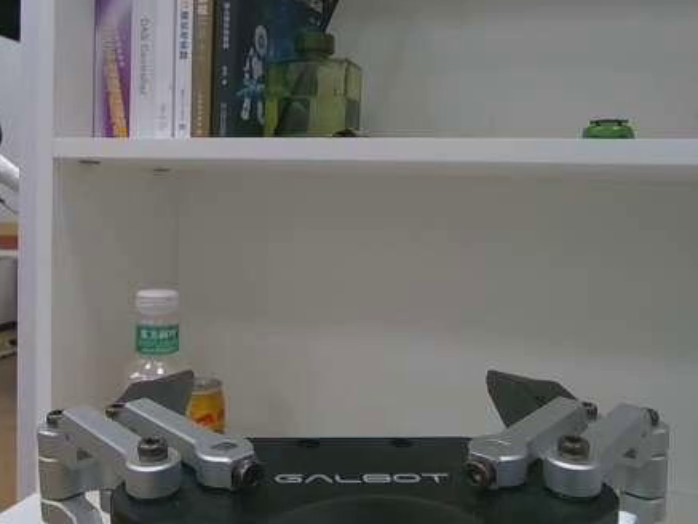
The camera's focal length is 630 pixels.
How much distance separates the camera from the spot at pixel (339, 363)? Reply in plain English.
The spot at pixel (339, 363) sits 77 cm from the camera.
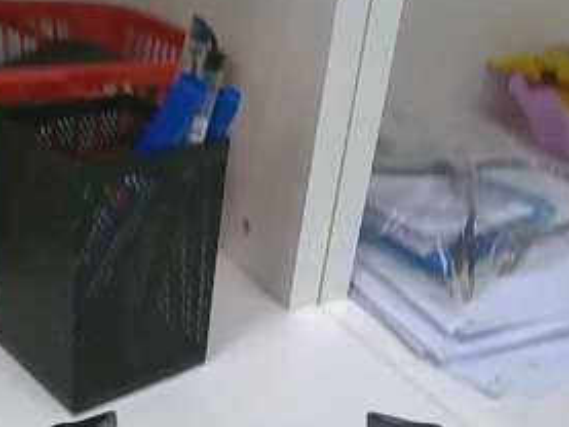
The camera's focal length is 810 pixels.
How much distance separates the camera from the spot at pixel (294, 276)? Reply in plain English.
The spot at pixel (294, 276) sits 41 cm from the camera.
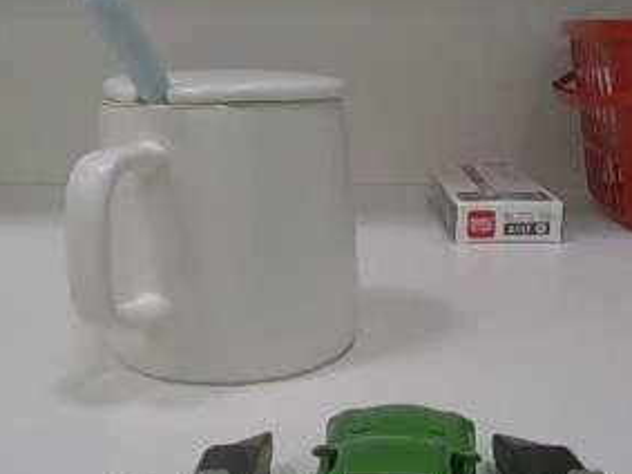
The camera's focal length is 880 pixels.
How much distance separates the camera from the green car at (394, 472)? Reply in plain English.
The green car at (394, 472) sits 18 cm from the camera.
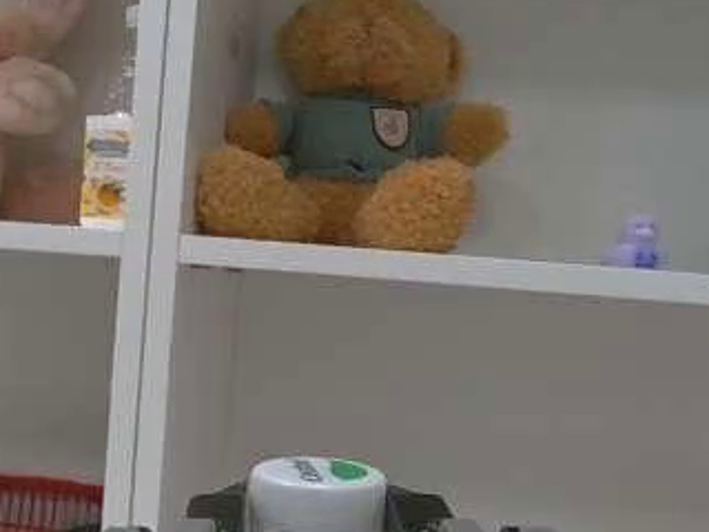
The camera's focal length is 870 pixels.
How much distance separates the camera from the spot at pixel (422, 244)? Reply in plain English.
The spot at pixel (422, 244) sits 59 cm from the camera.
